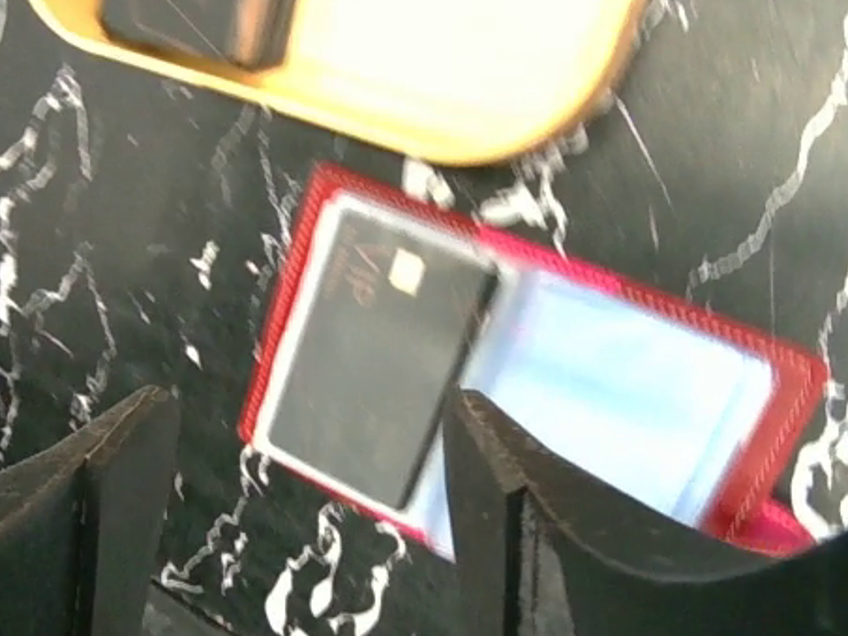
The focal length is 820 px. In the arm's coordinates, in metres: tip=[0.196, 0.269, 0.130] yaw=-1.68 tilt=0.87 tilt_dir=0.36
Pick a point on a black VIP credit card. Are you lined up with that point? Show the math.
Black VIP credit card: at (402, 291)
Going straight down, the gripper lands at: (482, 330)
Gap right in the picture ≈ -0.025 m
Gap up in the picture ≈ 0.010 m
Picture right, in the arm's axes = (cos(yaw), sin(yaw)) = (cos(-1.68), sin(-1.68)) = (-0.109, -0.994)
Picture up, in the arm's axes = (-sin(yaw), cos(yaw)) = (0.994, -0.109)
Move = gap right * picture right + gap up * picture up = -0.025 * (-0.109, -0.994) + 0.010 * (0.994, -0.109) = (0.013, 0.024) m
New position = tip + move = (0.196, 0.269) + (0.013, 0.024) = (0.209, 0.293) m
Distance to move = sqrt(0.013^2 + 0.024^2) = 0.027 m
Lined up (within 0.02 m)? 0.027 >= 0.02, so no
